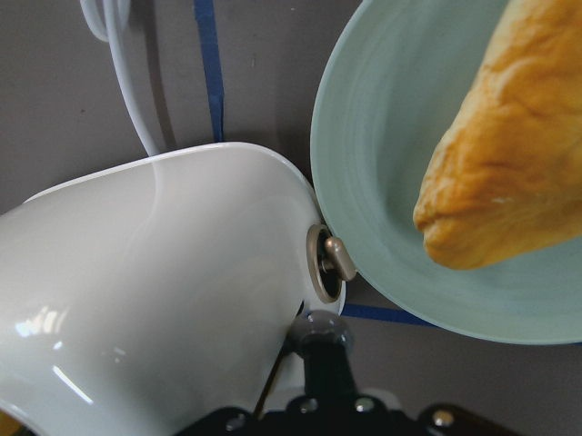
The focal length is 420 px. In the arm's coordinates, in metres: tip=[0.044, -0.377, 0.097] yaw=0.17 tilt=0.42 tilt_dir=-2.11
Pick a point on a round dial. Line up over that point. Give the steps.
Round dial: pixel (328, 264)
Spot straight below the gripper: (355, 271)
Offset right in the picture ≈ -0.010 m
Offset up in the picture ≈ 0.016 m
Picture right, in the arm's axes = (cos(yaw), sin(yaw)) = (cos(0.17), sin(0.17)) = (0.986, 0.169)
Picture up, in the arm's axes = (-sin(yaw), cos(yaw)) = (-0.169, 0.986)
Move = offset right × picture right + offset up × picture up = -0.010 × (0.986, 0.169) + 0.016 × (-0.169, 0.986) = (-0.013, 0.014) m
Target = tip + move = (0.044, -0.377) + (-0.013, 0.014) = (0.031, -0.363) m
Length of the move = √((-0.013)² + 0.014²) = 0.019 m
Already lined up (within 0.02 m)? 0.019 < 0.02, so yes
